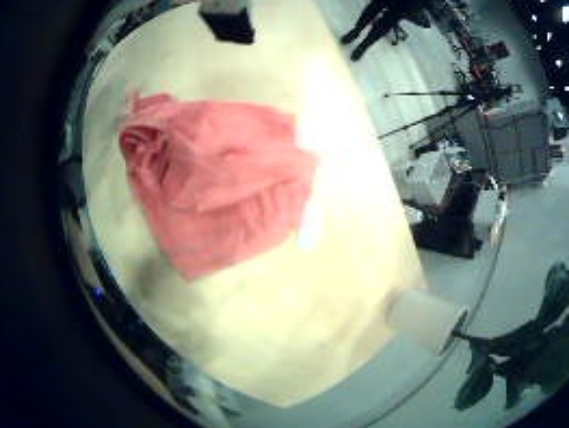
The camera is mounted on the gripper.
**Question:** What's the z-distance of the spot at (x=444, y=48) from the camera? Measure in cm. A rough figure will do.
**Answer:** roughly 108 centimetres

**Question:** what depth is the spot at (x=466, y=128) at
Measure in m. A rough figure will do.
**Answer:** roughly 0.78 metres

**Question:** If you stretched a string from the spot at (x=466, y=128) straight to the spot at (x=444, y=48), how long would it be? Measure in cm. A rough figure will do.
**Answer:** roughly 328 centimetres

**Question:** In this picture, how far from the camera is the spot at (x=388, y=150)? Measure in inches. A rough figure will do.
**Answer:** roughly 46 inches

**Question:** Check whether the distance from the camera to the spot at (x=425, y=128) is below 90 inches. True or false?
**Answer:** true

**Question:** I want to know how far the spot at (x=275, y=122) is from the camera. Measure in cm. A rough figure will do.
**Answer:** roughly 27 centimetres

